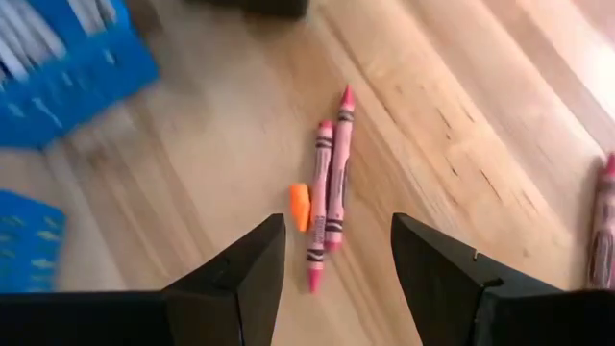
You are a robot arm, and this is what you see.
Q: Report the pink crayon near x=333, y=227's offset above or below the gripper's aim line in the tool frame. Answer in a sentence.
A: The up/down offset of the pink crayon near x=333, y=227 from the tool axis, in the gripper's frame, is 1.3 inches down.
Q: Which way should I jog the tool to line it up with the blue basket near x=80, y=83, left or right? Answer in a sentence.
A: With respect to the fingers, the blue basket near x=80, y=83 is located on the left.
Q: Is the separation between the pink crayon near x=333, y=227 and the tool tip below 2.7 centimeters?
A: No.
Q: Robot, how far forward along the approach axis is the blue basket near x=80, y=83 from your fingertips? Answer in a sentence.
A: Depth-wise, along the approach, the blue basket near x=80, y=83 lies in front of the fingers by 2.3 inches.
